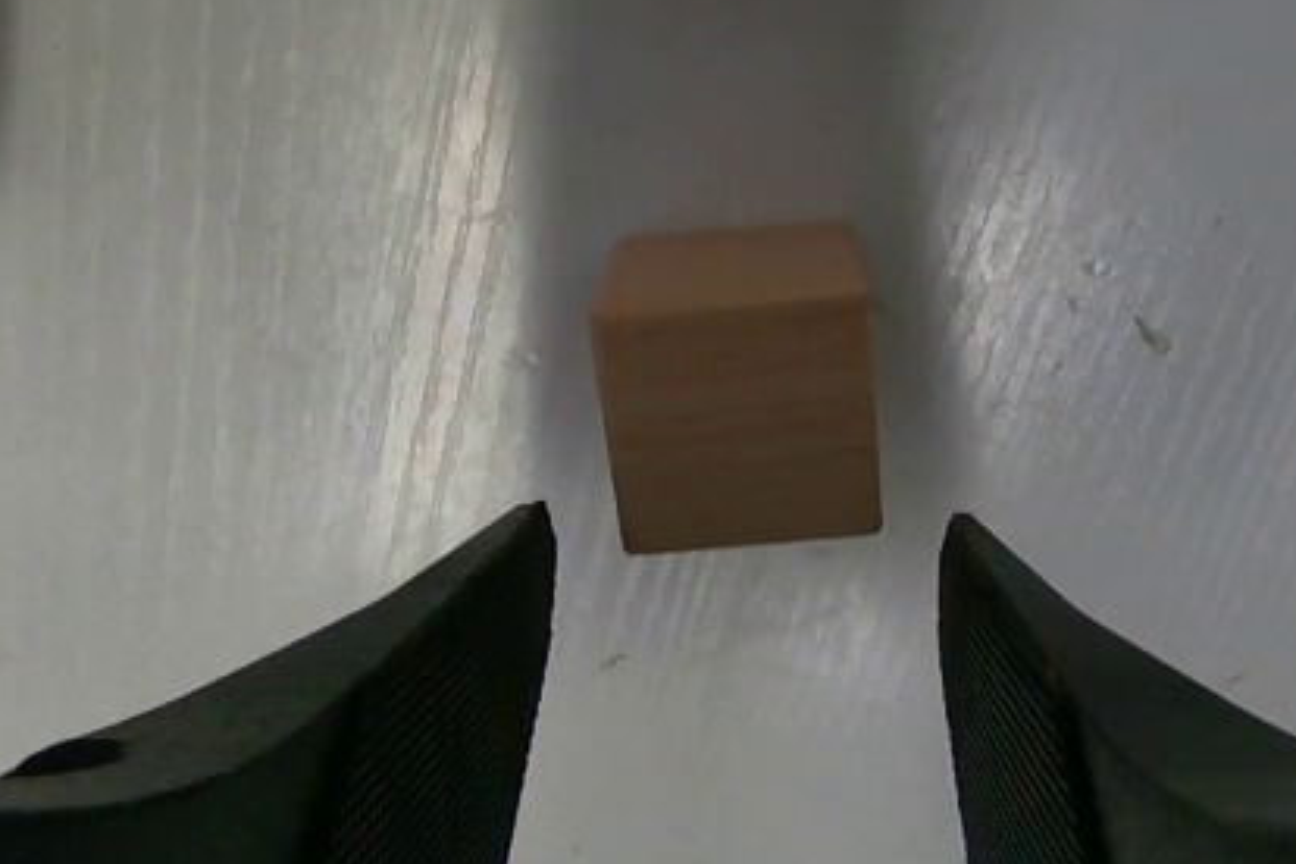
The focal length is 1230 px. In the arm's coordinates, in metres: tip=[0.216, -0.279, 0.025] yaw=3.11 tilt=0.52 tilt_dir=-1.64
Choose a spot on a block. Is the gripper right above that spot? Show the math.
Block: at (734, 336)
Where the gripper would land: (738, 529)
Gap right in the image ≈ 0.000 m
Gap up in the image ≈ 0.028 m
Image right, in the arm's axes = (cos(yaw), sin(yaw)) = (cos(3.11), sin(3.11)) = (-1.000, 0.032)
Image up, in the arm's axes = (-sin(yaw), cos(yaw)) = (-0.032, -1.000)
Move = gap right × image right + gap up × image up = 0.000 × (-1.000, 0.032) + 0.028 × (-0.032, -1.000) = (-0.001, -0.028) m
Goal = tip + move = (0.216, -0.279) + (-0.001, -0.028) = (0.215, -0.307) m
Length of the move = √((-0.001)² + (-0.028)²) = 0.028 m
Lined up (within 0.02 m)? 0.028 ≥ 0.02, so no
